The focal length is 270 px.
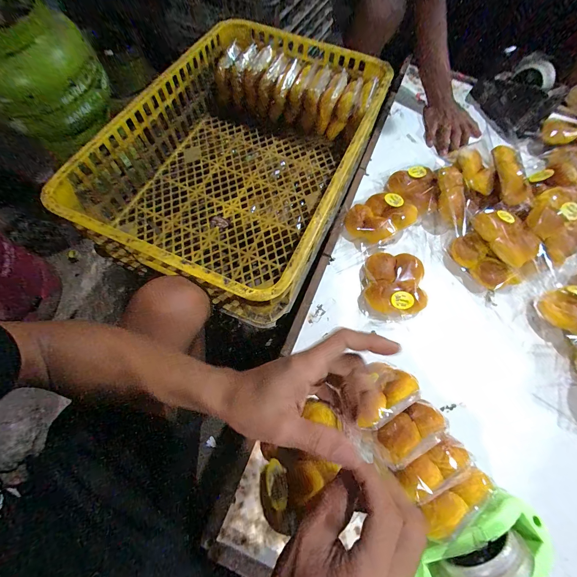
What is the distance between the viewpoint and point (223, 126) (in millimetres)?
708

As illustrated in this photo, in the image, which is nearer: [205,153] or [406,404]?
[406,404]

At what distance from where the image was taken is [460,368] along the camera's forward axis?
486mm

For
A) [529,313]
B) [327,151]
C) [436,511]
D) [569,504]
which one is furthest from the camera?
[327,151]

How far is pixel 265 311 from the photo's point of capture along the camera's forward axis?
19.68 inches

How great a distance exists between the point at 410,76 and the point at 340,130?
0.340 metres

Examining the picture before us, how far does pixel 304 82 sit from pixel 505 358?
0.696 meters

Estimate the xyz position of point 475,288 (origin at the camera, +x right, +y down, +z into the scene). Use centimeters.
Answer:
(36.6, 0.0, 53.6)

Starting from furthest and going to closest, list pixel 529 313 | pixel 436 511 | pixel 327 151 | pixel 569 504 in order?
pixel 327 151 > pixel 529 313 > pixel 569 504 > pixel 436 511

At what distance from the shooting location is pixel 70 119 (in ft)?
2.047

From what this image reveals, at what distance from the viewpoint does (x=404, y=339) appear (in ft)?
1.624

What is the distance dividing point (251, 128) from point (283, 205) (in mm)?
249

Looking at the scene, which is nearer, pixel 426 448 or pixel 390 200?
pixel 426 448

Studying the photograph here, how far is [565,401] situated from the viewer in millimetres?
463

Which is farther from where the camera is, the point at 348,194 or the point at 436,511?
the point at 348,194

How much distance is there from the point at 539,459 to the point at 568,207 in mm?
456

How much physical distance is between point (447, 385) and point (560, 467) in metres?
0.190

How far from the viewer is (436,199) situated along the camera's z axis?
566mm

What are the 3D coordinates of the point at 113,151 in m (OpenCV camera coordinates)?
(-0.340, -0.267, 0.534)

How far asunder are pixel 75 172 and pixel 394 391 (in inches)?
24.95

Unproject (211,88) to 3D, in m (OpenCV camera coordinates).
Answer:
(-0.187, -0.490, 0.670)

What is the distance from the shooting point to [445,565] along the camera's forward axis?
1.012 ft

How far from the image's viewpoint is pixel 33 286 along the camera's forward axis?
777 mm
